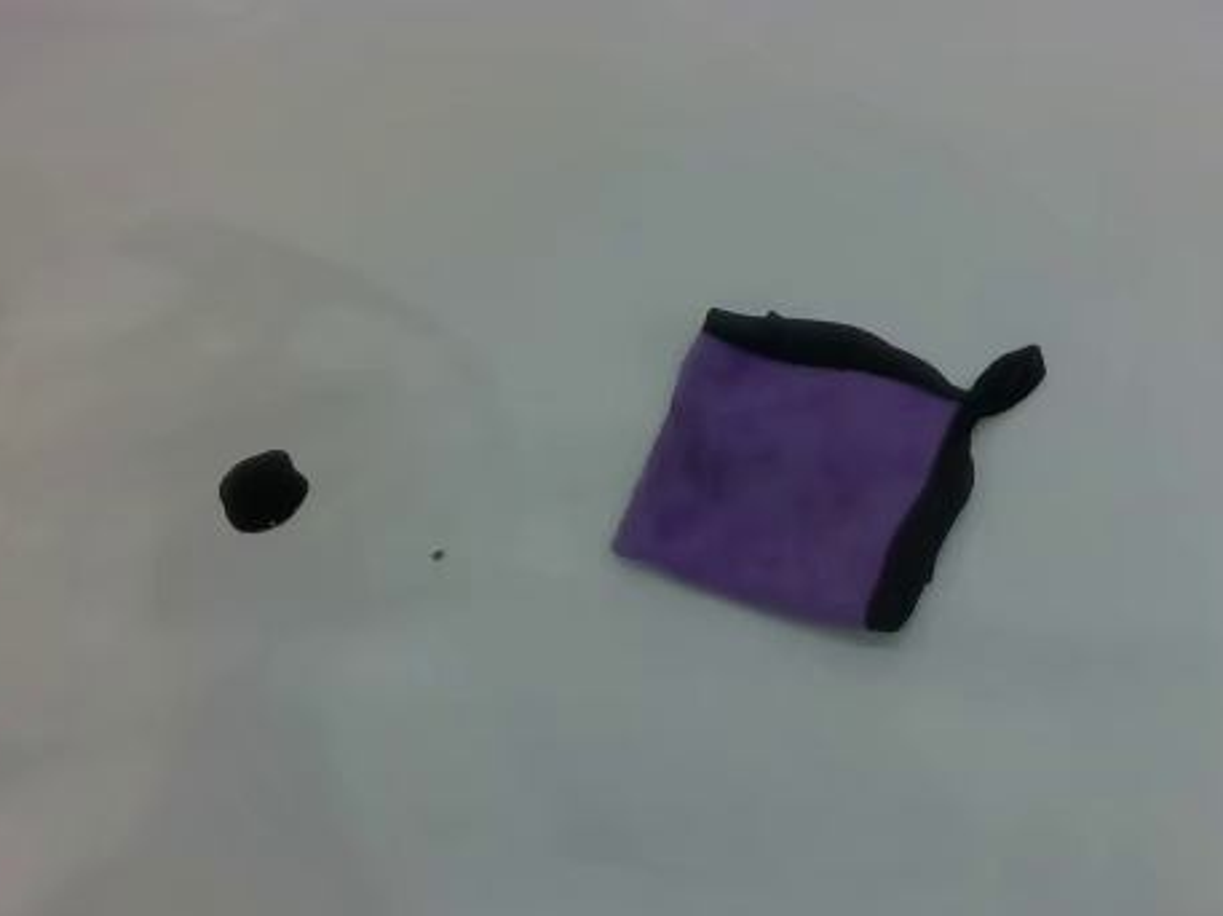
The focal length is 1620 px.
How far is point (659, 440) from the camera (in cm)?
60.8
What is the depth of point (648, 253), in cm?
66.3
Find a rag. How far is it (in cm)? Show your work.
Pixel: (782, 496)
Endpoints: (674, 391), (963, 505)
Size in pixels = √((963 − 674)² + (505 − 391)²) = 311 px
Physical size ≈ 11.9 cm
Depth = focal length × physical size ÷ size in pixels = 1620 × 11.9 ÷ 311 = 62.0 cm
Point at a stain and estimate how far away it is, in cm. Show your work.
Pixel: (266, 491)
Endpoints: (223, 512), (302, 472)
Size in pixels = √((302 − 223)² + (512 − 472)²) = 89 px
Physical size ≈ 3.2 cm
Depth = focal length × physical size ÷ size in pixels = 1620 × 3.2 ÷ 89 = 58.2 cm
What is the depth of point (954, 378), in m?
0.619
